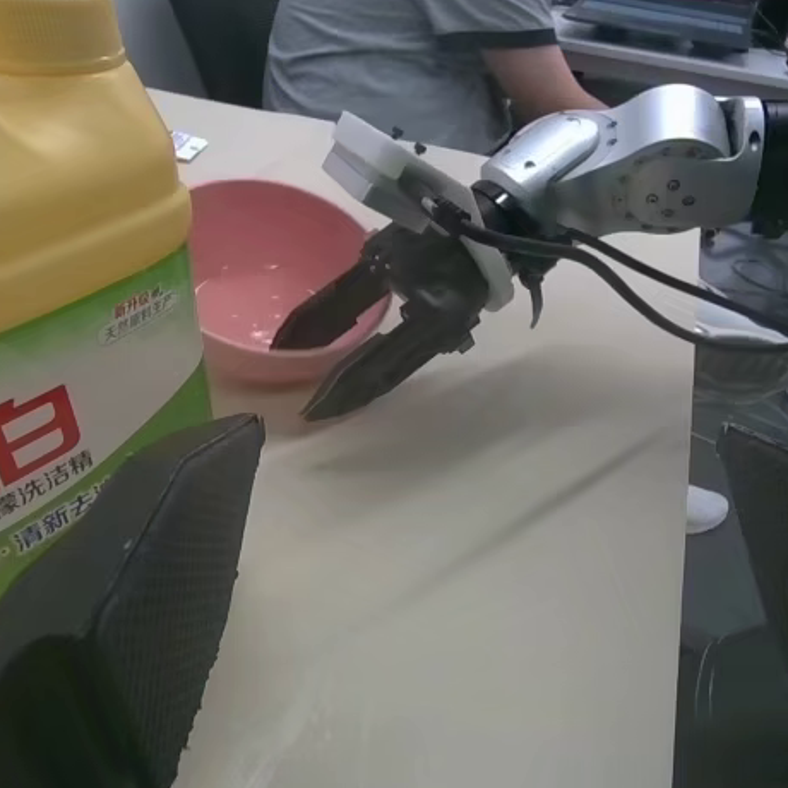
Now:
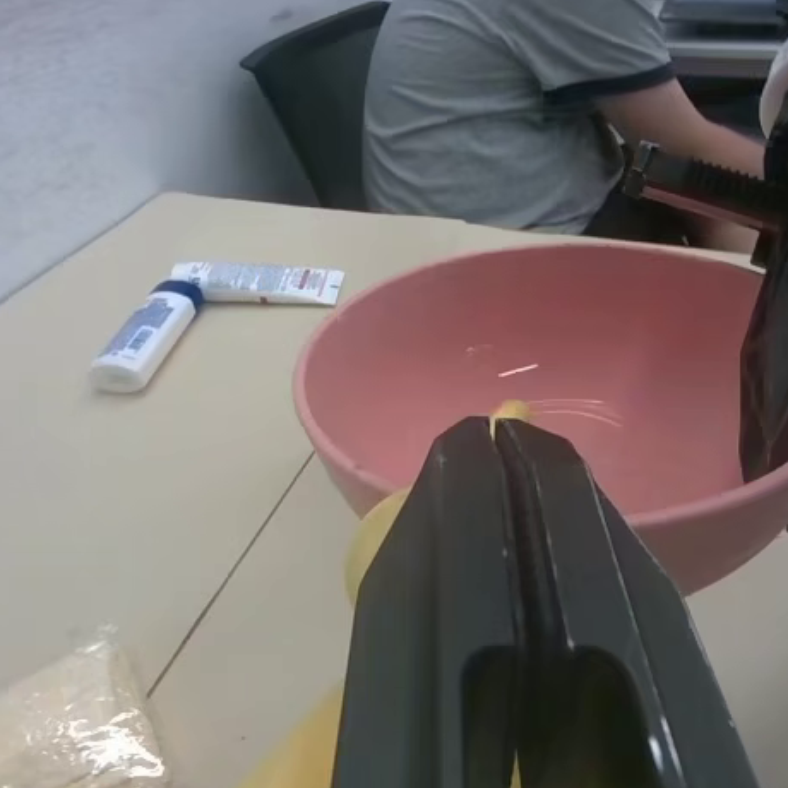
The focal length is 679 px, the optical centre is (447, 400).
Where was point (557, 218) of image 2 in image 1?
hidden
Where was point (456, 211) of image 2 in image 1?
hidden
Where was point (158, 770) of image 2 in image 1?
out of view
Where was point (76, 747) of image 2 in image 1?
out of view
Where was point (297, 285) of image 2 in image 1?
hidden
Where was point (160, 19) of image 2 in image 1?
out of view
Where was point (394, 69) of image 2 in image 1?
out of view
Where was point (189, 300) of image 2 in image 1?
hidden
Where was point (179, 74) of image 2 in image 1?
out of view
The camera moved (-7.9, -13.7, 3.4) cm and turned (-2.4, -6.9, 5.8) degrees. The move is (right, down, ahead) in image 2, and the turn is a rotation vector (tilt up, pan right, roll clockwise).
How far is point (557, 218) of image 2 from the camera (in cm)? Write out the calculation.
Match in image 1: hidden, so can't triangulate
Depth ~ 91.3 cm
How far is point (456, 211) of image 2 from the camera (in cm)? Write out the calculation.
Match in image 1: hidden, so can't triangulate
Depth ~ 88.1 cm
